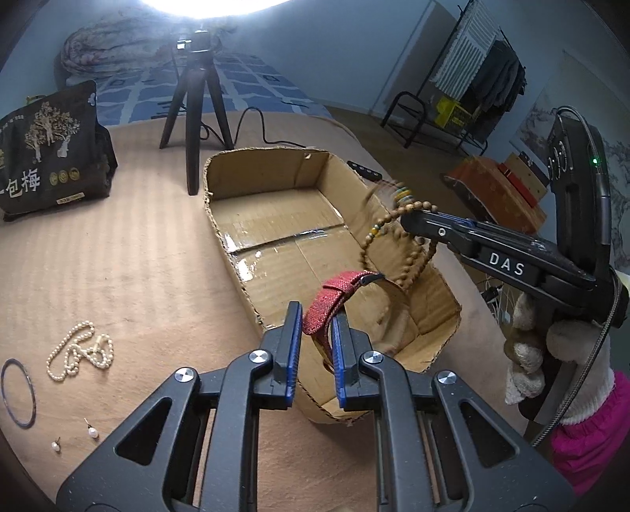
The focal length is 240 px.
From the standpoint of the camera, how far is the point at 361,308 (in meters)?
0.23

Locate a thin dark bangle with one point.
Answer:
(17, 392)

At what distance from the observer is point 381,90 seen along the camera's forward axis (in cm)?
169.0

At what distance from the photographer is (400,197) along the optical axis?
0.19 meters

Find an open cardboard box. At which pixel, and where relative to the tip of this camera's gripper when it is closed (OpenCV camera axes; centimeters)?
(252, 173), offset (-7.3, -12.2, 13.4)

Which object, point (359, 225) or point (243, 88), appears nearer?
point (359, 225)

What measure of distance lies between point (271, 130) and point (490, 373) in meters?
0.55

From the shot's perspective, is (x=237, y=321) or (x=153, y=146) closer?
(x=237, y=321)

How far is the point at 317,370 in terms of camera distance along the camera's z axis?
0.603ft

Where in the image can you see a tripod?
(195, 117)

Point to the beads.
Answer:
(398, 236)

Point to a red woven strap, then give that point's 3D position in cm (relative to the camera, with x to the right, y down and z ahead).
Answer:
(335,299), at (0.9, 2.4, 11.3)

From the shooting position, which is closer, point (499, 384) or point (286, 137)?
point (499, 384)

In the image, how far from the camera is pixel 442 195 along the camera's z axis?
1.31 m

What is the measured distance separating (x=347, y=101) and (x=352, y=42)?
1.724ft

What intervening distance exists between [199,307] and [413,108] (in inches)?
87.38

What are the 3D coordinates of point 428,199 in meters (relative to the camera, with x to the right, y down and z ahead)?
(0.609, -0.266, 1.202)

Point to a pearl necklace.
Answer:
[79, 350]

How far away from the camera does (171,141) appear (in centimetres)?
31.5

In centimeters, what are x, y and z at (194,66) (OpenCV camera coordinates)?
(-13.8, -20.7, 19.2)

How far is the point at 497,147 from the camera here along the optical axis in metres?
2.19

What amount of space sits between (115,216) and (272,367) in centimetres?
26.2

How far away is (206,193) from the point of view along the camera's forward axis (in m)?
0.18
